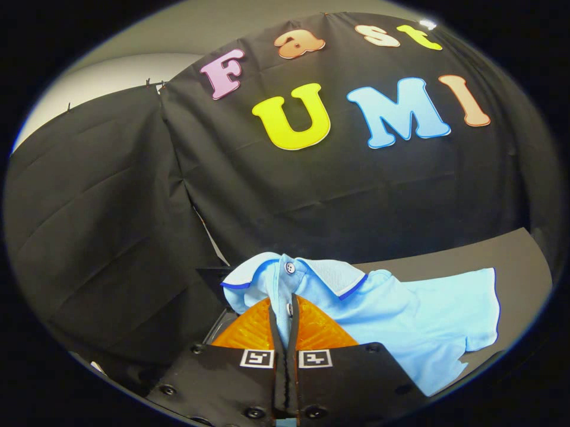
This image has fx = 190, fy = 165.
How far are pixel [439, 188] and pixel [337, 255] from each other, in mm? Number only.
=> 610
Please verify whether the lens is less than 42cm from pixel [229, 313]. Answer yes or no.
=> No
